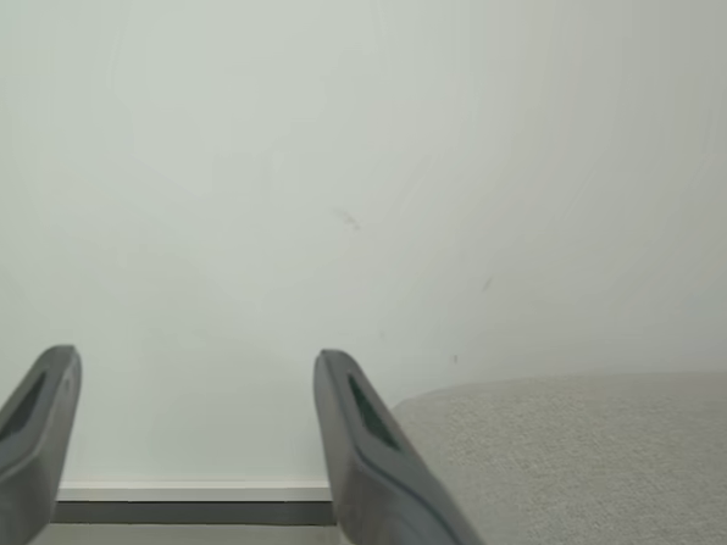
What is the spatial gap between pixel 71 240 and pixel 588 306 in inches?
24.88

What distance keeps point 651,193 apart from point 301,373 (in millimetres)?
448

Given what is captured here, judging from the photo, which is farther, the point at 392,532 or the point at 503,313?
the point at 503,313

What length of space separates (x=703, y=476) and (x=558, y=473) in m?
0.078

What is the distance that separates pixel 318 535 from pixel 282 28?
651mm

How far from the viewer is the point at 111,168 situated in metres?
0.660

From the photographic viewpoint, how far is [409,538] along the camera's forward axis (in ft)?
0.242

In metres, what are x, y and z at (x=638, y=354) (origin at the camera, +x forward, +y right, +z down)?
(0.832, 0.331, 0.104)

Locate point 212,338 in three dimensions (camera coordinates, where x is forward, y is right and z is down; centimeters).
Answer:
(73.7, -18.9, 8.2)

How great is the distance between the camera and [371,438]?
3.50 inches

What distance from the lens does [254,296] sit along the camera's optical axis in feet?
2.400

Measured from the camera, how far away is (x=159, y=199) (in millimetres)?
679

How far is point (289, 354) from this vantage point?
0.760m

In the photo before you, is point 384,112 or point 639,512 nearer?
point 639,512

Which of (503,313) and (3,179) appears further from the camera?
(503,313)

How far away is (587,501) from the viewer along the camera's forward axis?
0.382m

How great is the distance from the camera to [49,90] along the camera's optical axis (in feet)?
2.055

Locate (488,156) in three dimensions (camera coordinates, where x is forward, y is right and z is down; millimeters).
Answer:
(732, 132, -127)

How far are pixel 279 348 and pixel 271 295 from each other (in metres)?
0.072

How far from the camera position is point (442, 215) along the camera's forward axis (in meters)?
0.741

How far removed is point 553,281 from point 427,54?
0.303 meters

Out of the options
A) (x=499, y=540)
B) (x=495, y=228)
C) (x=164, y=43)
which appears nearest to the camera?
(x=499, y=540)

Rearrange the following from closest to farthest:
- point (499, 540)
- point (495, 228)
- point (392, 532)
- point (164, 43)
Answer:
point (392, 532)
point (499, 540)
point (164, 43)
point (495, 228)
